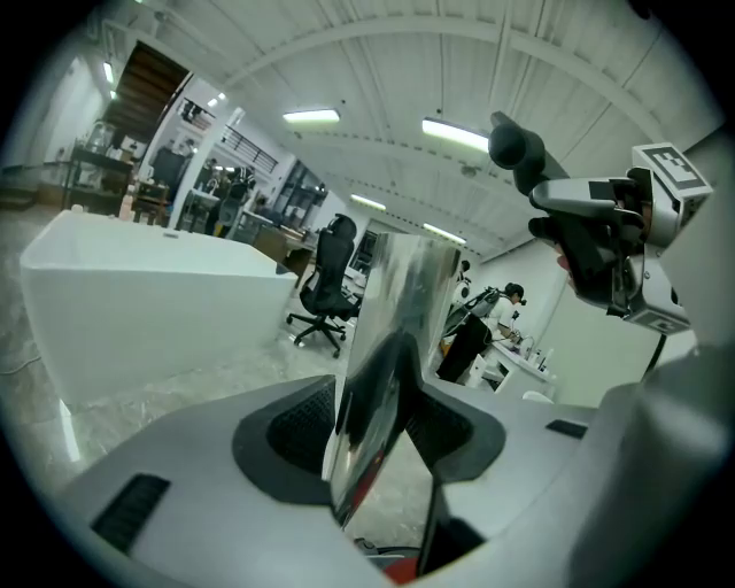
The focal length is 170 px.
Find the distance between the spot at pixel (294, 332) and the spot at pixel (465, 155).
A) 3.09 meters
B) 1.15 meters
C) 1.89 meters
A)
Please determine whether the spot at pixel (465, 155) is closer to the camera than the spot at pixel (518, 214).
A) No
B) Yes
B)
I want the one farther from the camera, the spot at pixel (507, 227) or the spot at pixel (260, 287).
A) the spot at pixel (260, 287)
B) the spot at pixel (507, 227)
B)
